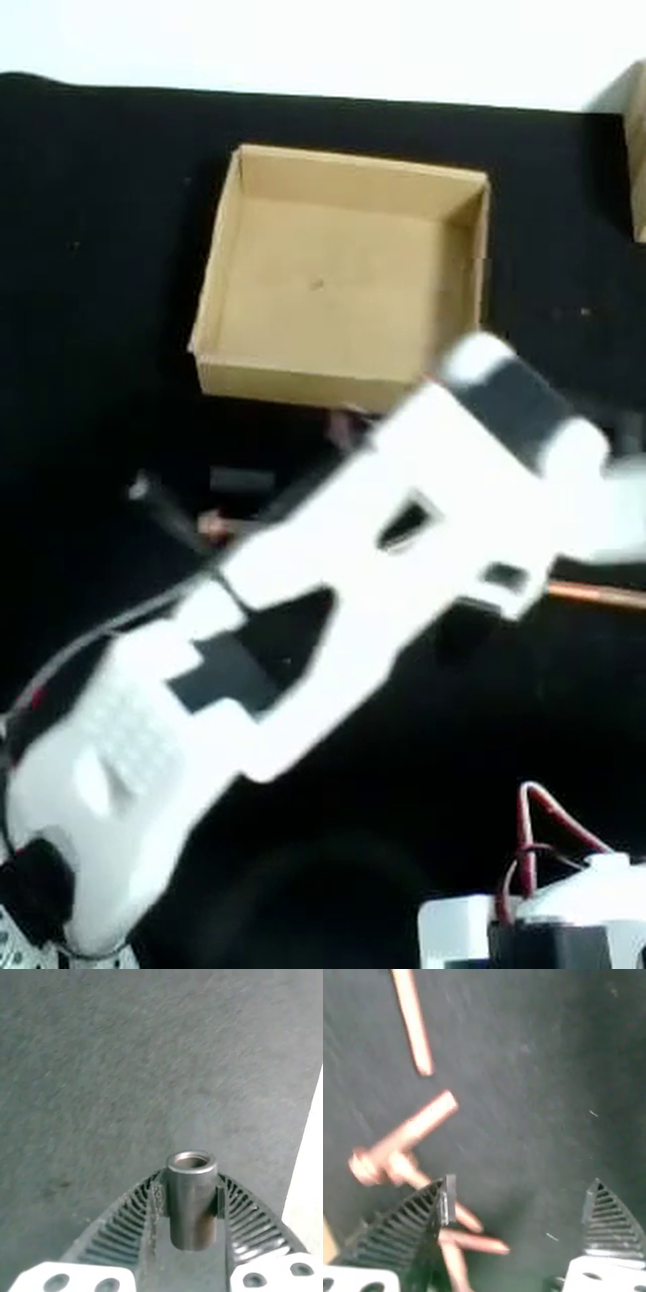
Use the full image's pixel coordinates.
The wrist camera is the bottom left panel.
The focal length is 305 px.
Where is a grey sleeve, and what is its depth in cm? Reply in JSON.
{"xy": [191, 1217], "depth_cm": 12.4}
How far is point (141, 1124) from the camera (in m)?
0.217
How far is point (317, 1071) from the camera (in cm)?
26.0
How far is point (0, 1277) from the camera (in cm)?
17.8
